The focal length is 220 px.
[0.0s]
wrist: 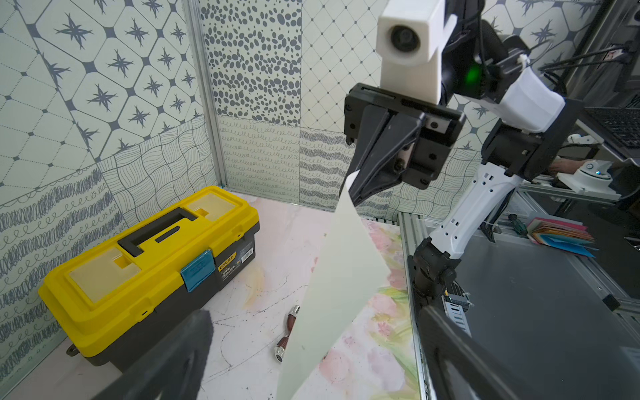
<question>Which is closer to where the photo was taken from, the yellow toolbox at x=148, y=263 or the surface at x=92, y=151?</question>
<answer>Of the yellow toolbox at x=148, y=263 and the surface at x=92, y=151, the camera is closer to the yellow toolbox at x=148, y=263.</answer>
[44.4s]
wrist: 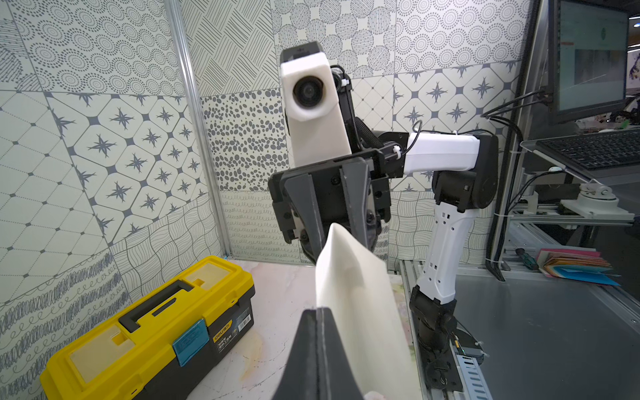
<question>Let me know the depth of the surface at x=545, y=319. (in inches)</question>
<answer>Measured from the camera, the surface at x=545, y=319 is 22.9 in away.</answer>
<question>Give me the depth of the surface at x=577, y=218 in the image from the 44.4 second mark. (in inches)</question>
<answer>The depth of the surface at x=577, y=218 in the image from the 44.4 second mark is 38.7 in.</answer>
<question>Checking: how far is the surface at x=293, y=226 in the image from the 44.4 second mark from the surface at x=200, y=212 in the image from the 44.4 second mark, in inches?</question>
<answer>The real-world distance between the surface at x=293, y=226 in the image from the 44.4 second mark and the surface at x=200, y=212 in the image from the 44.4 second mark is approximately 31.8 in.</answer>
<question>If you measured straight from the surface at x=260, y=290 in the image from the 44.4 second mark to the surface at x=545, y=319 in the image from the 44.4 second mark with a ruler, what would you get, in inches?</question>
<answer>The segment joining the surface at x=260, y=290 in the image from the 44.4 second mark and the surface at x=545, y=319 in the image from the 44.4 second mark has a length of 31.6 in.</answer>
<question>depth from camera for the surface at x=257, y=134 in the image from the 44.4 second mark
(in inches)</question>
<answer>The z-distance from the camera to the surface at x=257, y=134 in the image from the 44.4 second mark is 32.3 in.</answer>
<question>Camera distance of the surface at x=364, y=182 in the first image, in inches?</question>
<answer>The camera sees the surface at x=364, y=182 in the first image at a depth of 6.6 in.</answer>
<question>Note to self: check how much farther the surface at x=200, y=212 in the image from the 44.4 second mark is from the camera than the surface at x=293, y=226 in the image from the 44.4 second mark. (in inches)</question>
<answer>Compared with the surface at x=293, y=226 in the image from the 44.4 second mark, the surface at x=200, y=212 in the image from the 44.4 second mark is farther from the lens by 26.9 in.</answer>
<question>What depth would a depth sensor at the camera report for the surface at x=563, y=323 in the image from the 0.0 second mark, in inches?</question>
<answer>Along the camera's viewing axis, the surface at x=563, y=323 in the image from the 0.0 second mark is 21.4 in out.</answer>
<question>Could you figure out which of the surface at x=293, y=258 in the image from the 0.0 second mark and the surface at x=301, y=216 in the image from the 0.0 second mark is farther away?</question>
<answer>Between the surface at x=301, y=216 in the image from the 0.0 second mark and the surface at x=293, y=258 in the image from the 0.0 second mark, the one that lies farther from the camera is the surface at x=301, y=216 in the image from the 0.0 second mark.</answer>
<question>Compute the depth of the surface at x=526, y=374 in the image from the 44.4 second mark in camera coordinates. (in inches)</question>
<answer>In camera coordinates, the surface at x=526, y=374 in the image from the 44.4 second mark has a depth of 18.8 in.</answer>
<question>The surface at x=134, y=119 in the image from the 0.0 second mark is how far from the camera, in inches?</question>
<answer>The z-distance from the camera to the surface at x=134, y=119 in the image from the 0.0 second mark is 22.4 in.</answer>
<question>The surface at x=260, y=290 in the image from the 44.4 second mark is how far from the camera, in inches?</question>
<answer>From where the picture was taken, the surface at x=260, y=290 in the image from the 44.4 second mark is about 30.1 in away.</answer>
